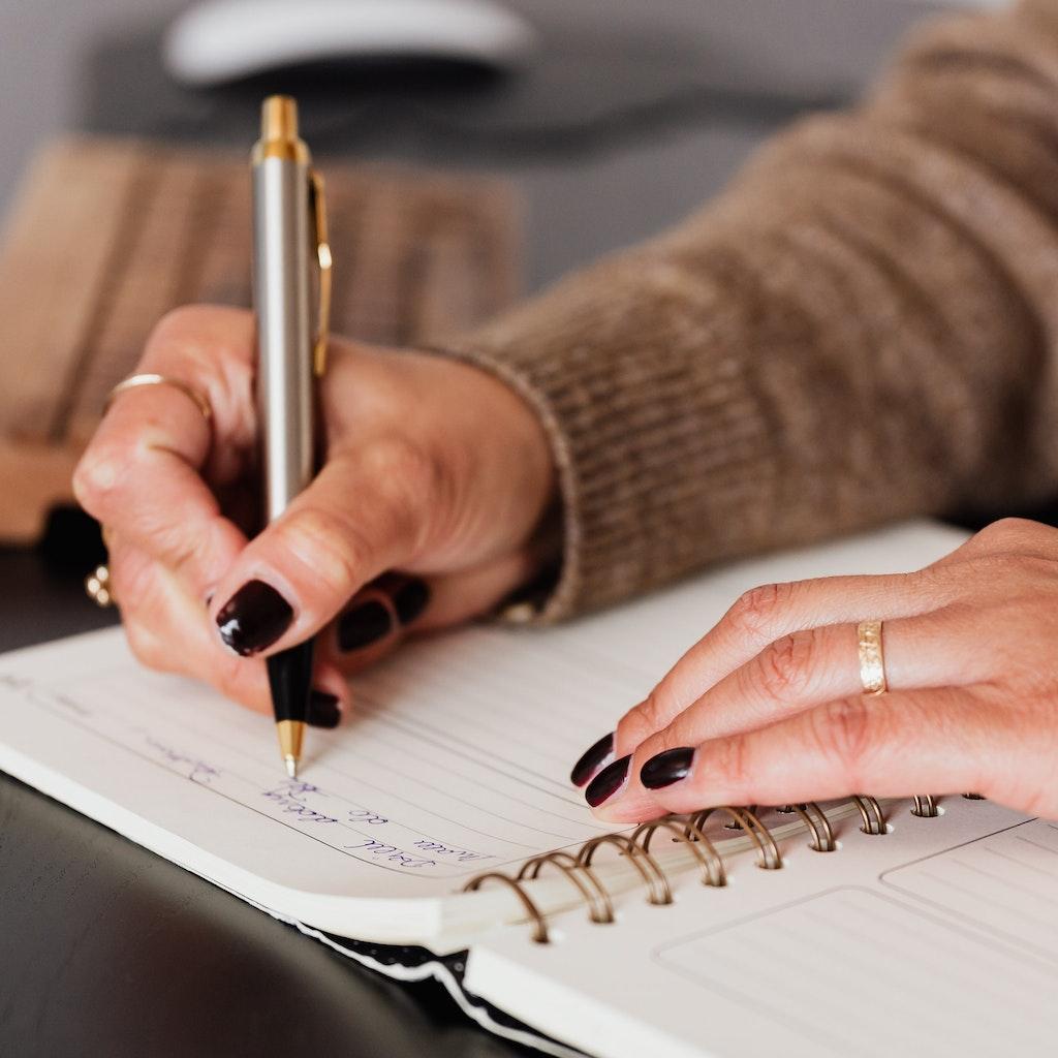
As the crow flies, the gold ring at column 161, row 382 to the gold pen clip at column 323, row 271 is 4cm.
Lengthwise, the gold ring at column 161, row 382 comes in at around 2cm.
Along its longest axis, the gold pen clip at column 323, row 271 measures 4cm.
